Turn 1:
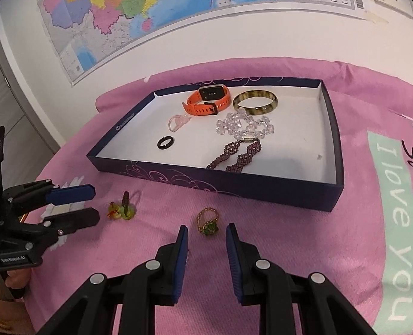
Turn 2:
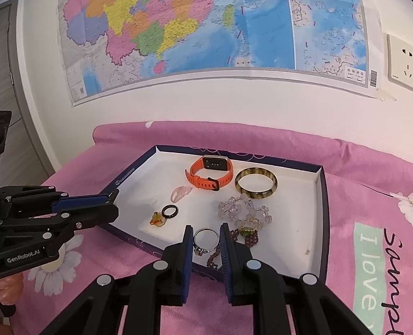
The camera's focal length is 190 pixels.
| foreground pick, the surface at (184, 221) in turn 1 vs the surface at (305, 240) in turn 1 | The surface at (305, 240) in turn 1. |
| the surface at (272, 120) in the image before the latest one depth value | 20.6 cm. |
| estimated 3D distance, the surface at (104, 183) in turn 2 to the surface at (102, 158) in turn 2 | 14.0 cm. |
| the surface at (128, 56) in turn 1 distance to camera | 40.1 cm. |
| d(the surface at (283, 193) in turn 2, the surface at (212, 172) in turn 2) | 11.6 cm. |
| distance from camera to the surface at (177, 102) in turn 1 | 31.8 cm. |
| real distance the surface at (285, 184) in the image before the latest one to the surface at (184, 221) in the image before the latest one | 8.5 cm. |
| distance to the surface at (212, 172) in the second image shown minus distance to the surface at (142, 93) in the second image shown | -12.5 cm. |
